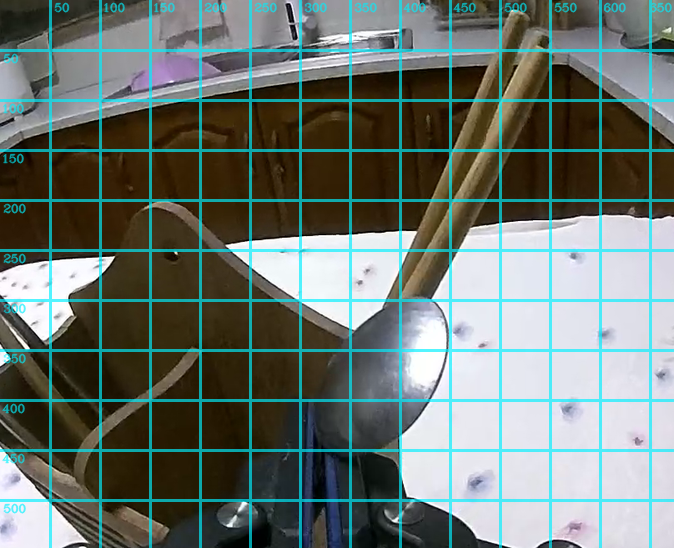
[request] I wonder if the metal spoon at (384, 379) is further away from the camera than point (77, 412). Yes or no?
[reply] no
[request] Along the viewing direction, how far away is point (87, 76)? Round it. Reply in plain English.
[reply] The range from the camera to point (87, 76) is 65 in.
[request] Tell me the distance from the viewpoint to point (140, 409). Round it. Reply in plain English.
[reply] Point (140, 409) appears at a camera distance of 6 in.
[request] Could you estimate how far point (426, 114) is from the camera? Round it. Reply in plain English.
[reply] The camera depth at point (426, 114) is 43 in.
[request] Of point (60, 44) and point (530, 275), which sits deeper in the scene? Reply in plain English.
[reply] Comparing how far point (60, 44) and point (530, 275) are from the camera, the farther is point (60, 44).
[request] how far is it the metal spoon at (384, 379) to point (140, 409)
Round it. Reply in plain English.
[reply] The distance of the metal spoon at (384, 379) from point (140, 409) is about 4 in.
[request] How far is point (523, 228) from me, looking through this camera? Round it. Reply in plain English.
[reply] Point (523, 228) sits 17 in from the camera.
